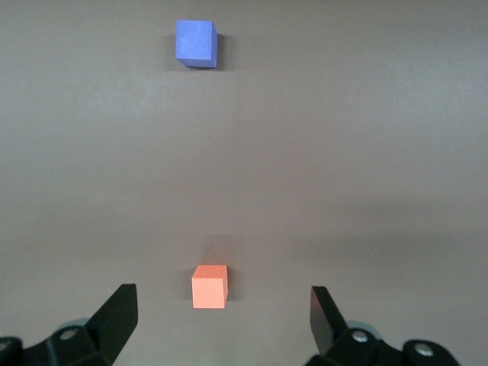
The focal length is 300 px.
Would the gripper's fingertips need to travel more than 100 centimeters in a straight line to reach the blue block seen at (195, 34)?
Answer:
no
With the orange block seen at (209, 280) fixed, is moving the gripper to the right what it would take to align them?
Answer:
no
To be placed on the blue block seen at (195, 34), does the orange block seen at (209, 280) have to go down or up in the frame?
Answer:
up
